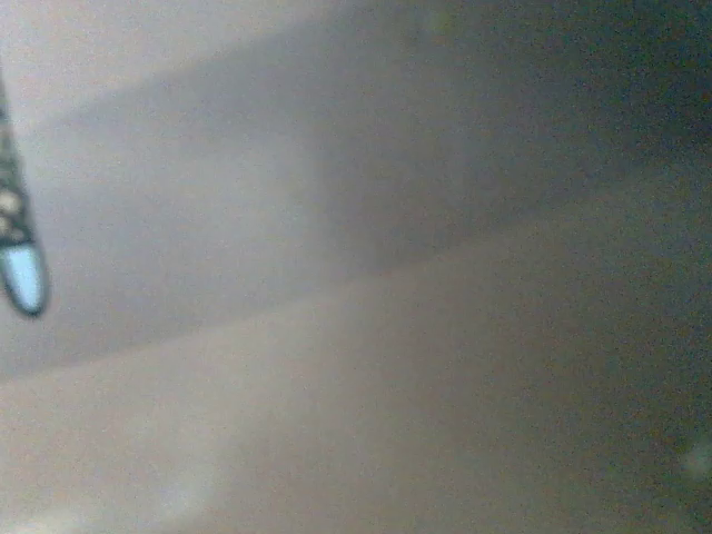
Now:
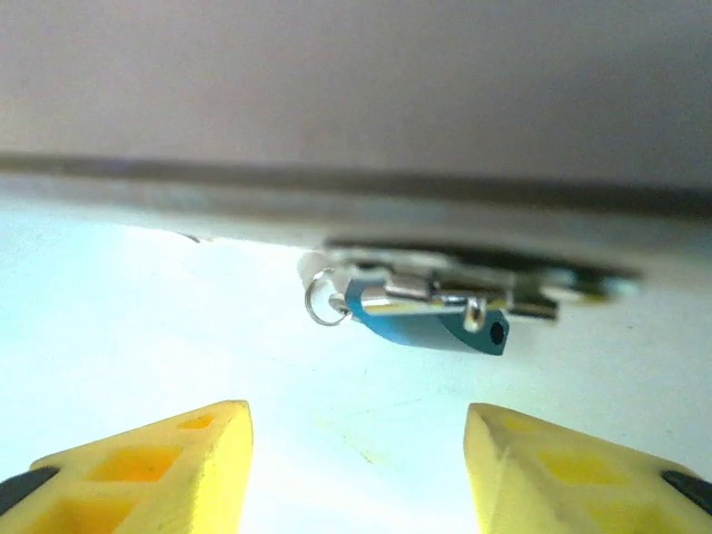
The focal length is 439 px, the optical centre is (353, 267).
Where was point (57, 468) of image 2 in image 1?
out of view
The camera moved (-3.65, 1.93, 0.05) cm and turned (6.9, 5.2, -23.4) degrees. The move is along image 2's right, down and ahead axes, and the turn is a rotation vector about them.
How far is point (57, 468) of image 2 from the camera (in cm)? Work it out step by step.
Match in image 1: out of view, so can't triangulate
Depth ≈ 6.1 cm
